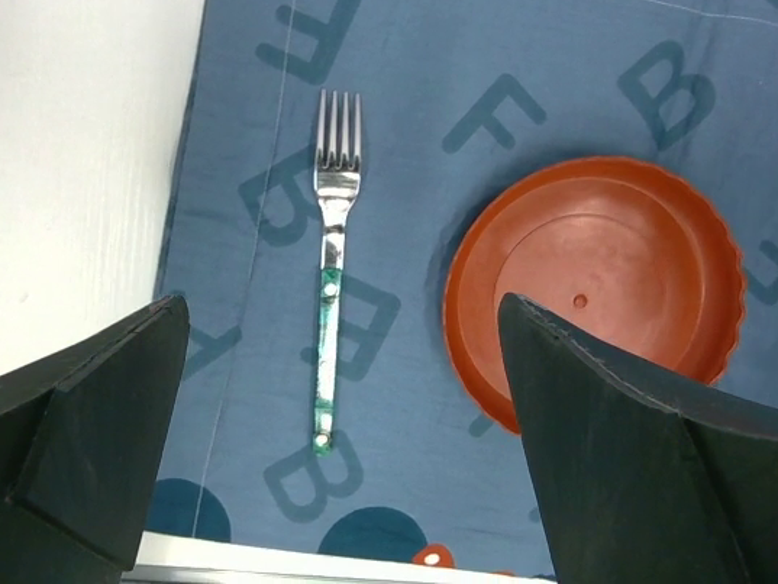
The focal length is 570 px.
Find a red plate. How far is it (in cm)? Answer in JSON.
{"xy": [606, 239], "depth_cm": 33.6}
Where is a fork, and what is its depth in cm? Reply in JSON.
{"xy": [338, 155], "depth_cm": 31.5}
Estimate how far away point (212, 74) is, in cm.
30.8
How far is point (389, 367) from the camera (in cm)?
34.0
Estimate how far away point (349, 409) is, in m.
0.34
